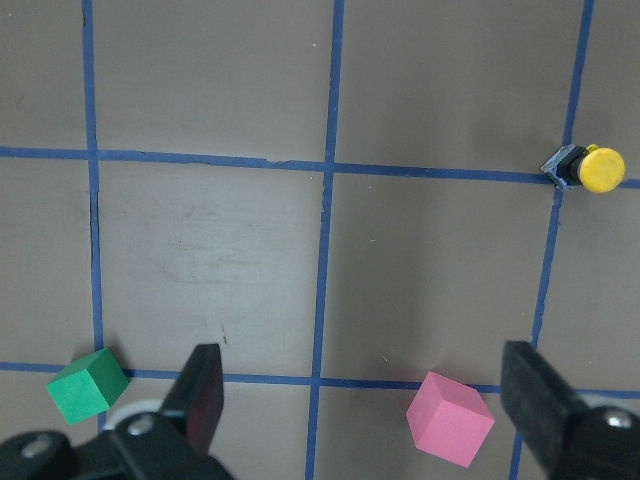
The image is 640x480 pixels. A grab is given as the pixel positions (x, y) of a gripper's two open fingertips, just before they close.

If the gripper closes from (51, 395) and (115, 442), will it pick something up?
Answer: No

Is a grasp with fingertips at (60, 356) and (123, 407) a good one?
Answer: Yes

